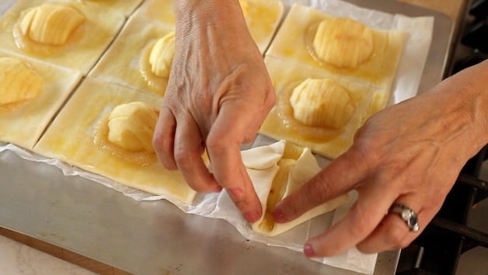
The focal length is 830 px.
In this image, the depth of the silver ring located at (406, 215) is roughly fifty-seven centimetres.
